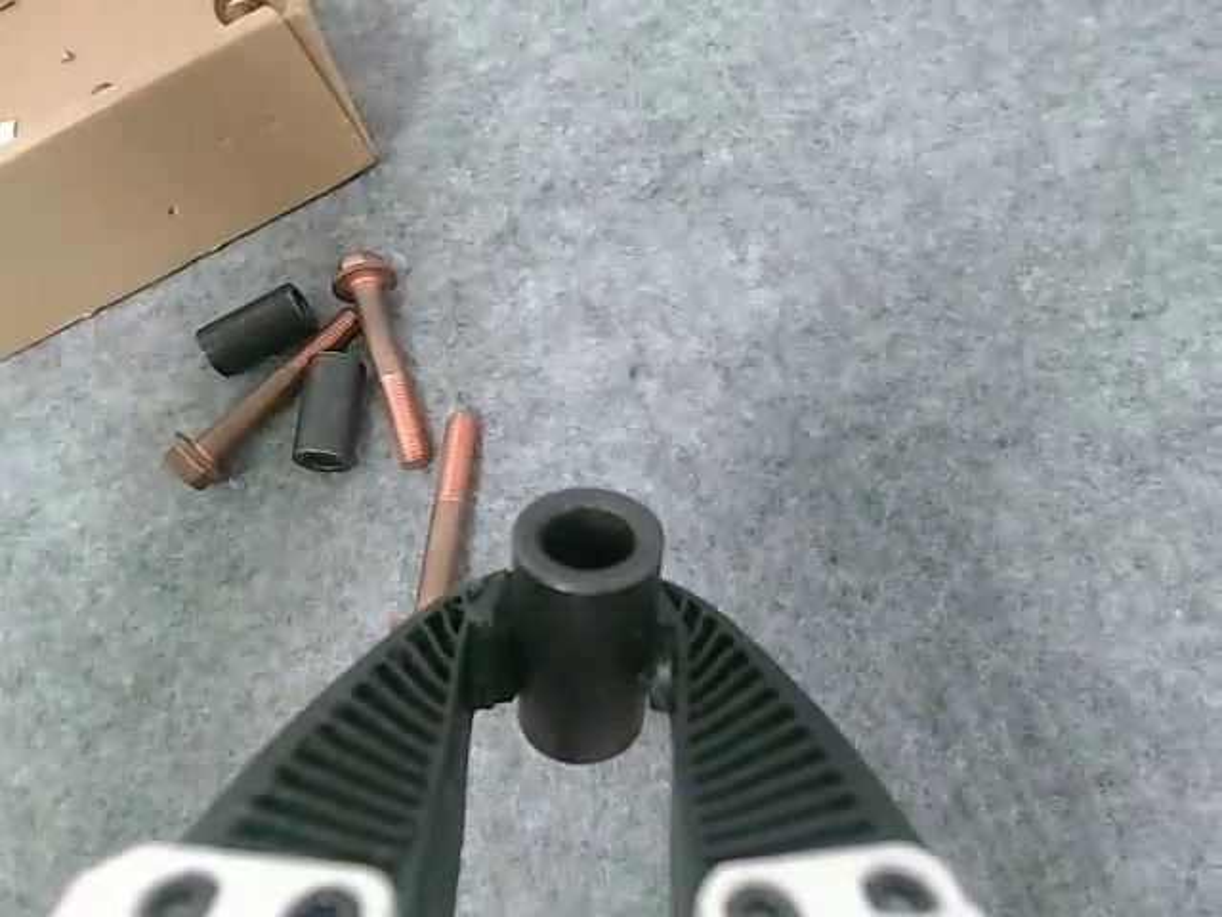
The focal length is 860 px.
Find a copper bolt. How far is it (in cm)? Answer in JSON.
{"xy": [363, 277], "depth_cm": 28.2}
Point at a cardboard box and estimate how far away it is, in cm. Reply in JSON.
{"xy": [172, 128], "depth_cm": 26.5}
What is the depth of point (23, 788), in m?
0.25
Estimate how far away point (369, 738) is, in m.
0.09
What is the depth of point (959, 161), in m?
0.28
